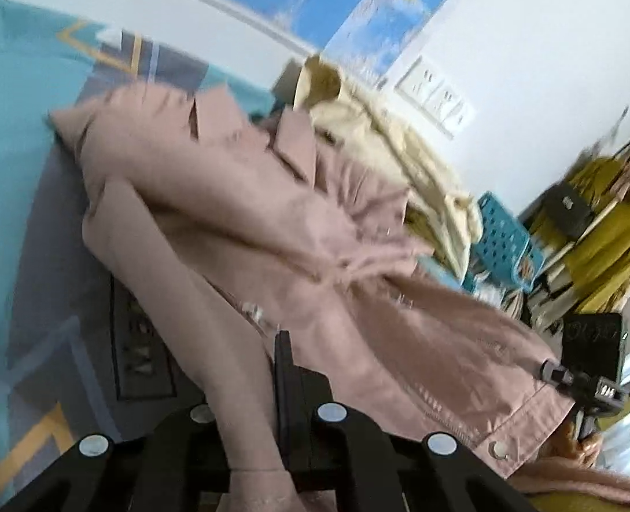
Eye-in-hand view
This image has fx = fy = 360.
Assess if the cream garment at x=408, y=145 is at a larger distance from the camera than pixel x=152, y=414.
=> Yes
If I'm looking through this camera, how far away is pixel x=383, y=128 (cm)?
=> 53.3 centimetres
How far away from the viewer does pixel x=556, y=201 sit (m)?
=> 1.123 metres
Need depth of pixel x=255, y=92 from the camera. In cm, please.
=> 52.9 centimetres
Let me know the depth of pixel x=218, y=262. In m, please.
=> 0.231 metres
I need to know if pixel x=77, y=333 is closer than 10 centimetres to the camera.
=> No
